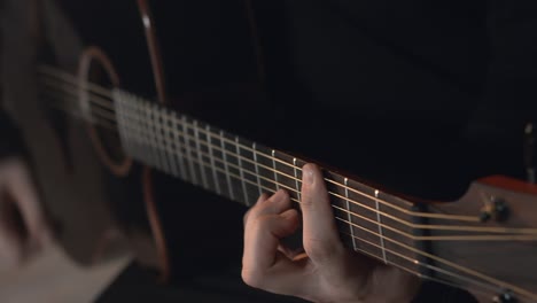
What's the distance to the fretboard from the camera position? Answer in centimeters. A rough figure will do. 83
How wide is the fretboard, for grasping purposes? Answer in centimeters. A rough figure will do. 5
